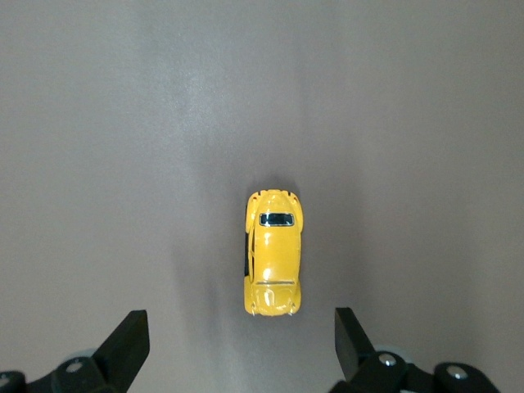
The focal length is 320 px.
* **gripper translation to the yellow beetle car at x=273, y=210:** right: 2.0 centimeters; up: 3.8 centimeters; forward: 9.9 centimeters
